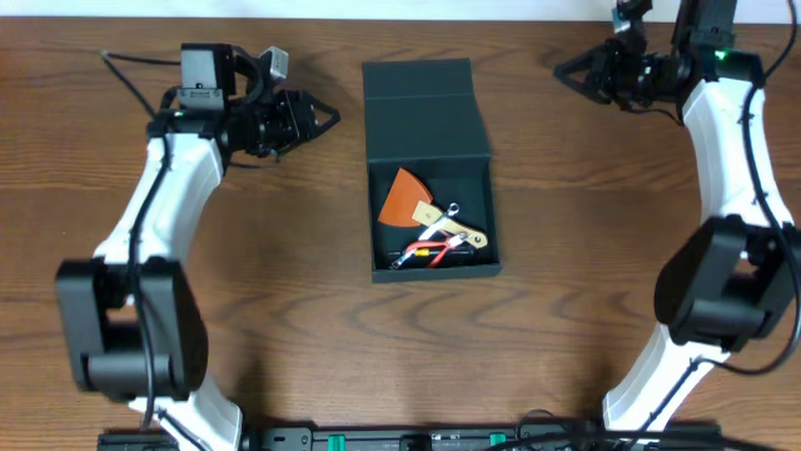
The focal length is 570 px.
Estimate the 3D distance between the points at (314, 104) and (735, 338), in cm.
55.7
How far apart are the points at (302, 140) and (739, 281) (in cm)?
51.9
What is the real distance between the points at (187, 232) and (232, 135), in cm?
14.9
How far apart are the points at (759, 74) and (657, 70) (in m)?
0.12
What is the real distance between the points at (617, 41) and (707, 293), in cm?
35.7
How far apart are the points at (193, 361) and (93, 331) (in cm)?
8.3
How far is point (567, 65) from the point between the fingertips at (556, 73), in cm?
2.1
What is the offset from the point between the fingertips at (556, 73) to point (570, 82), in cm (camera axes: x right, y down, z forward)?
1.1, 1.9, -2.7
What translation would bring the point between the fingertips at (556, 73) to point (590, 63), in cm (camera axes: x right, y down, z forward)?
3.9, -0.6, -2.8
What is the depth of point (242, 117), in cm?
69.7
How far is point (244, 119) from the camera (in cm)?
69.8
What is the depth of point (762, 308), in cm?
50.4
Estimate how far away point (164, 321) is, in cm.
44.7
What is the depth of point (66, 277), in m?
0.44
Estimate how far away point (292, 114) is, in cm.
72.0
